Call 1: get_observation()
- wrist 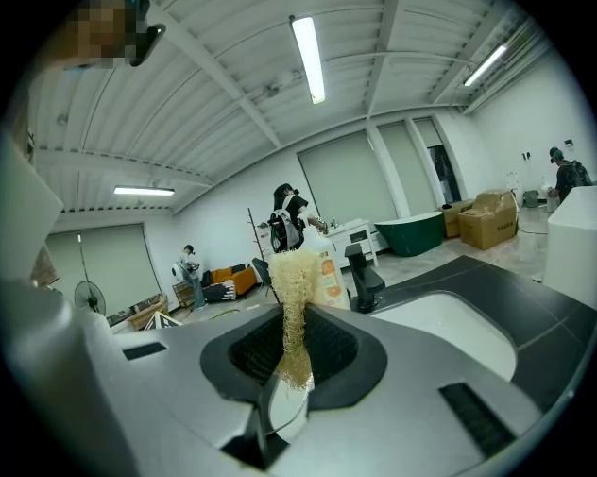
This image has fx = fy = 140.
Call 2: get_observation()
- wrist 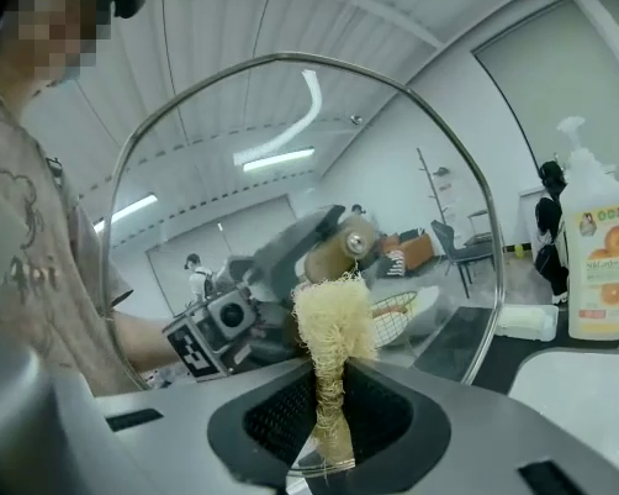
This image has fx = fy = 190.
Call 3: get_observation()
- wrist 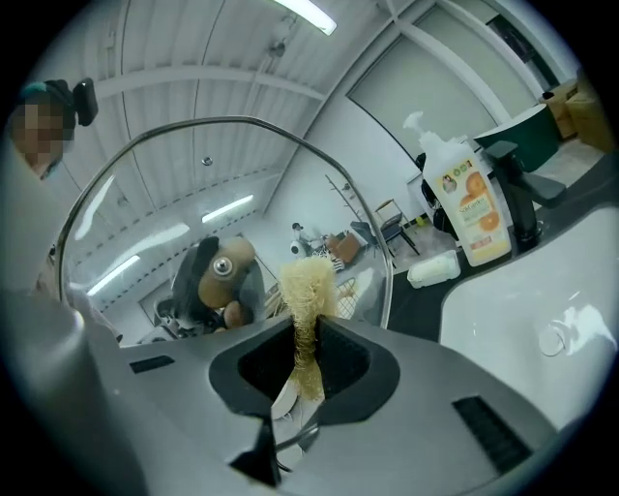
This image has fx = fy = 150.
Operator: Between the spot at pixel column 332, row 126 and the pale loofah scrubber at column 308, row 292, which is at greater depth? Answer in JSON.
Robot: {"answer": "spot at pixel column 332, row 126"}
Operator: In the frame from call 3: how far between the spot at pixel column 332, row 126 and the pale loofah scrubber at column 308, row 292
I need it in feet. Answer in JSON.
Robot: {"answer_ft": 10.6}
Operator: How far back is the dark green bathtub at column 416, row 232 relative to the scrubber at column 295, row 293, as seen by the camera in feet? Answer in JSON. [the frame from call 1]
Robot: {"answer_ft": 5.9}
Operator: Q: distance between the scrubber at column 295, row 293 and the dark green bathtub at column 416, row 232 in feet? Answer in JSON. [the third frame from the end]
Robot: {"answer_ft": 8.5}
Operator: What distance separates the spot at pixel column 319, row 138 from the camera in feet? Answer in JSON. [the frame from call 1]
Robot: {"answer_ft": 8.8}
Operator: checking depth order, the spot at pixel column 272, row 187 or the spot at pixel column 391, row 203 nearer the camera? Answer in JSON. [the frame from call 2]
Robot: {"answer": "spot at pixel column 391, row 203"}
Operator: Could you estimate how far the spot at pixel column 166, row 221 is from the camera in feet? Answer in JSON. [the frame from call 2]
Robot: {"answer_ft": 12.1}
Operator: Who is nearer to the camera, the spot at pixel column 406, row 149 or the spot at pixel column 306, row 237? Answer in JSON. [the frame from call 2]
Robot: {"answer": "spot at pixel column 306, row 237"}
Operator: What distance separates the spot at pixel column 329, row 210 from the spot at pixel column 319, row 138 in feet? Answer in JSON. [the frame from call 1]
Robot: {"answer_ft": 5.2}
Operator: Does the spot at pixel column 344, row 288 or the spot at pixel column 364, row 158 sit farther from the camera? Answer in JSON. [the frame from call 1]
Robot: {"answer": "spot at pixel column 364, row 158"}
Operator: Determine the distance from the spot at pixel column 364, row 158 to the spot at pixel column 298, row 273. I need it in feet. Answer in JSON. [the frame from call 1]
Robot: {"answer_ft": 10.9}
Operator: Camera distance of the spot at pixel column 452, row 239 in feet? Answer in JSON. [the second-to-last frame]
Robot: {"answer_ft": 5.3}
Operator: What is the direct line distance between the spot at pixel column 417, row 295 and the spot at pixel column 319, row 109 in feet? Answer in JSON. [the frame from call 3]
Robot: {"answer_ft": 10.6}
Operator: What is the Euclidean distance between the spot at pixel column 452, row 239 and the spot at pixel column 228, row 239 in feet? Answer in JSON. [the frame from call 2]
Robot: {"answer_ft": 13.9}
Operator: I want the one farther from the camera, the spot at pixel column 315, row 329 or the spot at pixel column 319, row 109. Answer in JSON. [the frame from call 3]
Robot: {"answer": "spot at pixel column 319, row 109"}
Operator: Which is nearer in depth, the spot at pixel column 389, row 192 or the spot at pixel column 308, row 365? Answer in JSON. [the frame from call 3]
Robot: {"answer": "spot at pixel column 308, row 365"}
